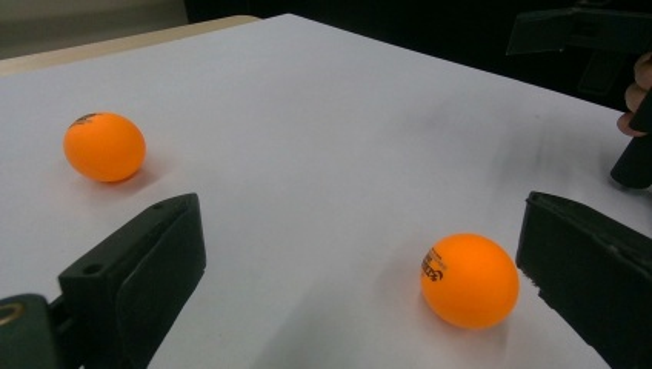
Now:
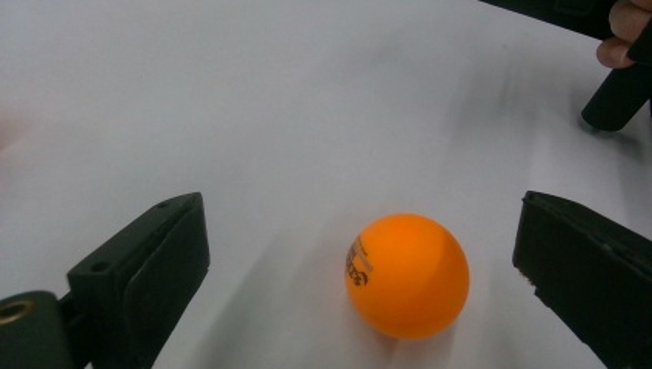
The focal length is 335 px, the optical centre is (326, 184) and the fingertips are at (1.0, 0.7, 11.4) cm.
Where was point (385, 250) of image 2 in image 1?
[455, 255]
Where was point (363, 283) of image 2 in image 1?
[439, 279]
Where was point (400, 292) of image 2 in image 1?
[468, 285]
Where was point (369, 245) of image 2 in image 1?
[442, 251]
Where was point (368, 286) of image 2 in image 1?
[443, 281]
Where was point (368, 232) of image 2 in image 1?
[440, 244]
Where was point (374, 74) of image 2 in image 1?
[426, 135]
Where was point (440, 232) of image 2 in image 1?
[495, 246]
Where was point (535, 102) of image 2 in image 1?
[568, 162]
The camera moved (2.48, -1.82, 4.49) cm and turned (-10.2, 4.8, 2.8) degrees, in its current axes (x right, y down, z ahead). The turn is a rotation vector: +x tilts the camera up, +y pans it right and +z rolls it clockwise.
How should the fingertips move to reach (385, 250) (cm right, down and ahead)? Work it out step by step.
Match in image 1: (455, 255)
Lens distortion: small
Without the rotation = (455, 255) rotated by (10.2, -4.8, -2.8) degrees = (423, 188)
Shift in y = 188 - 250 = -62 px
Pixels from centre = 188 - 184 = 4 px
Depth = (focal length × move down - pixels from centre × move ahead) / shift = (335 × (-1.82) - 4 × 4.49) / (-62) = (-609.7 - 17.96) / (-62) = -627.66 / (-62) = 10.1 cm
Right of the camera = (x - centre x) × depth / focal length = (385 - 326) × 10.1 / 335 = 1.8 cm
Down from the camera = (y - centre y) × depth / focal length = (250 - 184) × 10.1 / 335 = 2.0 cm
Offset = (right, down, depth) - fingertips = (1.8, 2.0, 10.1) - (1.0, 0.7, 11.4) = (0.8, 1.3, -1.3) cm
Between the fingers? yes
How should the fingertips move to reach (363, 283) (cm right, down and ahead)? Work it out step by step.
Match in image 1: (439, 279)
Lens distortion: small
Without the rotation = (439, 279) rotated by (10.2, -4.8, -2.8) degrees = (408, 211)
Shift in y = 211 - 283 = -72 px
Pixels from centre = 211 - 184 = 27 px
Depth = (focal length × move down - pixels from centre × move ahead) / shift = (335 × (-1.82) - 27 × 4.49) / (-72) = (-609.7 - 121.23) / (-72) = -730.93 / (-72) = 10.2 cm
Right of the camera = (x - centre x) × depth / focal length = (363 - 326) × 10.2 / 335 = 1.1 cm
Down from the camera = (y - centre y) × depth / focal length = (283 - 184) × 10.2 / 335 = 3.0 cm
Offset = (right, down, depth) - fingertips = (1.1, 3.0, 10.2) - (1.0, 0.7, 11.4) = (0.1, 2.3, -1.2) cm
Between the fingers? no
